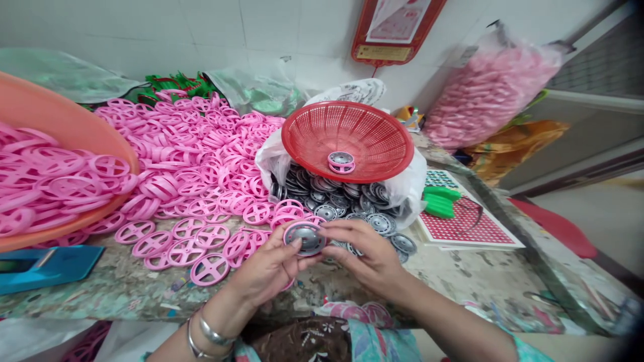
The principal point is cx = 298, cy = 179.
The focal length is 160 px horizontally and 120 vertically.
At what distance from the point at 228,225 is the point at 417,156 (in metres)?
0.56

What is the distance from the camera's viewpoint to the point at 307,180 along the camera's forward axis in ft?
1.34

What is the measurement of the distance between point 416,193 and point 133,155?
0.69 m

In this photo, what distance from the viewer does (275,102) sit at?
69.7cm

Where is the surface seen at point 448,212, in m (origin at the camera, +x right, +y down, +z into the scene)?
(0.374, 0.108, 0.391)

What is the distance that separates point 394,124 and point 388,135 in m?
0.03

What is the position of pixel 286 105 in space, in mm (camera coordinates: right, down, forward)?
(-61, -462, 726)

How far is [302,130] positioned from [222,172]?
0.851 feet

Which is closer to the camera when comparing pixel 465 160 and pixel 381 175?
pixel 381 175

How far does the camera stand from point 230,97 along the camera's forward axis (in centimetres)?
64.7

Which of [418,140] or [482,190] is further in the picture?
[418,140]

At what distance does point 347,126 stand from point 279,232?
0.41m

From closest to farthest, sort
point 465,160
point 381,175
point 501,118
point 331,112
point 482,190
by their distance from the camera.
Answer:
point 381,175 → point 331,112 → point 482,190 → point 501,118 → point 465,160

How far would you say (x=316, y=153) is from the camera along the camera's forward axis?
1.413 ft

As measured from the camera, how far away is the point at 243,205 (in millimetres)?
371

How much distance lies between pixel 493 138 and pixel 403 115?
691 millimetres

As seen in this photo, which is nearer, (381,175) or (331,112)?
(381,175)

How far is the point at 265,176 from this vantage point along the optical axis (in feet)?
1.23

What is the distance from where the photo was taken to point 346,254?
0.18 m

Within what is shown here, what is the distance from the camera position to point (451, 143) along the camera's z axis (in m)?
0.89

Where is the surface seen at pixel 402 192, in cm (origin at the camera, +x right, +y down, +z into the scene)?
(22.6, 3.6, 34.5)

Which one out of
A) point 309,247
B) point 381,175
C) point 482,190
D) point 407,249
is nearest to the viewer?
point 309,247

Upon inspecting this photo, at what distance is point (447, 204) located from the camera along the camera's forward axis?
1.335ft
